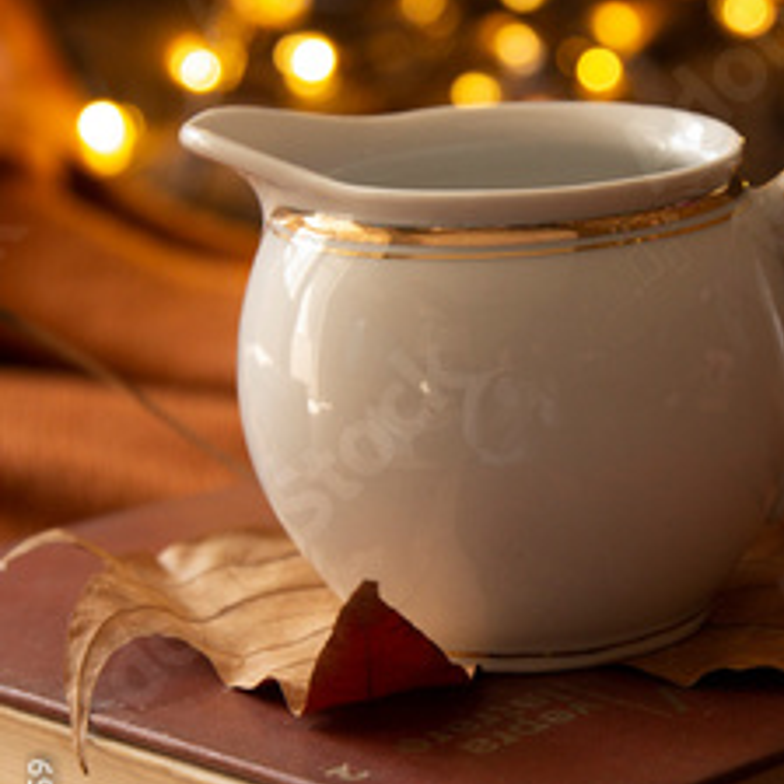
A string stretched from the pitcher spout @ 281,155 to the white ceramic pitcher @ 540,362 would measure 0.079 meters.
